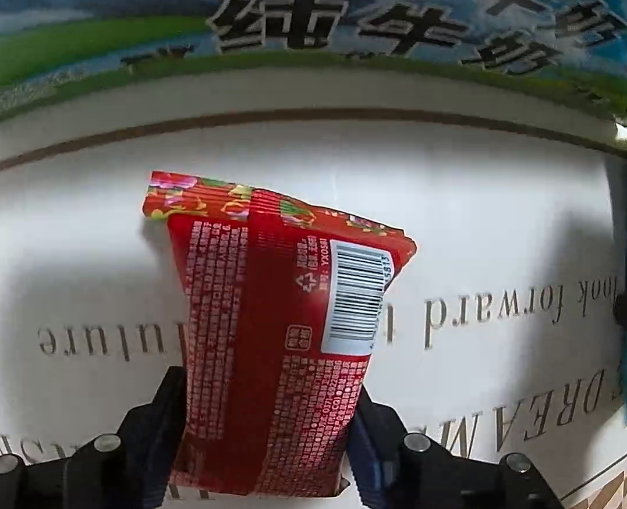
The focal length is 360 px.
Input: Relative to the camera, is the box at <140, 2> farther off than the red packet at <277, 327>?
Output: No.
